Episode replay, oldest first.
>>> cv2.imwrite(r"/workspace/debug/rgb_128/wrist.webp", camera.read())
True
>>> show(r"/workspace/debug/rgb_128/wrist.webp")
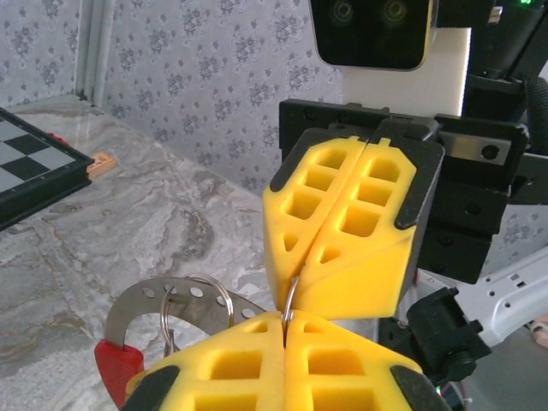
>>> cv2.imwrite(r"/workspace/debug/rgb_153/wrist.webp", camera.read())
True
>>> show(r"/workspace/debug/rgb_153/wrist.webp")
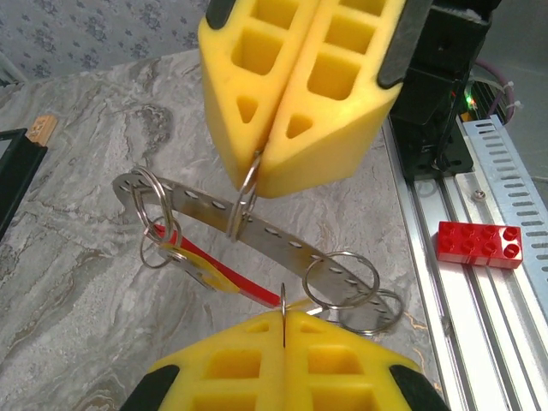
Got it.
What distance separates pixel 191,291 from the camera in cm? ~34.0 cm
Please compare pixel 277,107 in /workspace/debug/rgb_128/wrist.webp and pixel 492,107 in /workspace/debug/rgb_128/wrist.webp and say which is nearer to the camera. pixel 492,107 in /workspace/debug/rgb_128/wrist.webp
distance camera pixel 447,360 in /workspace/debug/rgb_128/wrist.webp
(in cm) ~37.7 cm
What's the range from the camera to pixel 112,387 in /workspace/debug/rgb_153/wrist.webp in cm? ~30.4 cm
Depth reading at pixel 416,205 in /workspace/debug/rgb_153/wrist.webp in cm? ~34.5 cm
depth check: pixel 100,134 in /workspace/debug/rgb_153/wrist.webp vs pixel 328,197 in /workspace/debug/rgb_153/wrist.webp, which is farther pixel 100,134 in /workspace/debug/rgb_153/wrist.webp
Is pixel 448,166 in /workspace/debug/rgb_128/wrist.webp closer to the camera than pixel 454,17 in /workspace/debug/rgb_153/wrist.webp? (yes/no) no
